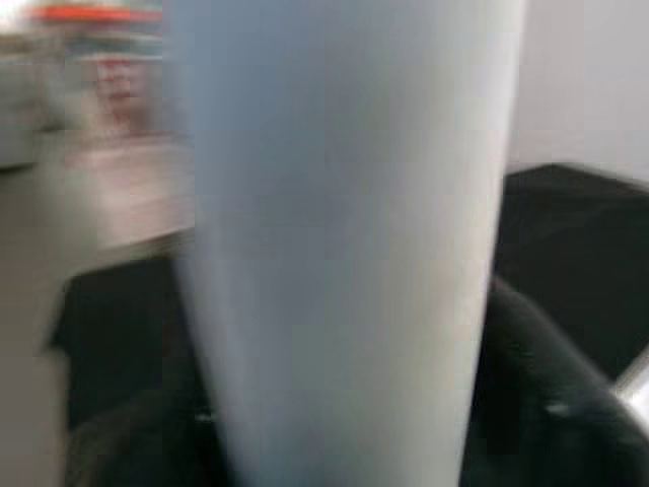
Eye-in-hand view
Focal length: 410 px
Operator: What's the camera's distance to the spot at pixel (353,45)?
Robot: The depth is 4.7 centimeters.
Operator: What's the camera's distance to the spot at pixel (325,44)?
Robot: The depth is 4.6 centimeters.
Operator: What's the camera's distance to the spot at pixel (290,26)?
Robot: The depth is 4.5 centimeters.
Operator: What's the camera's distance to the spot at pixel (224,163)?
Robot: The depth is 5.5 centimeters.
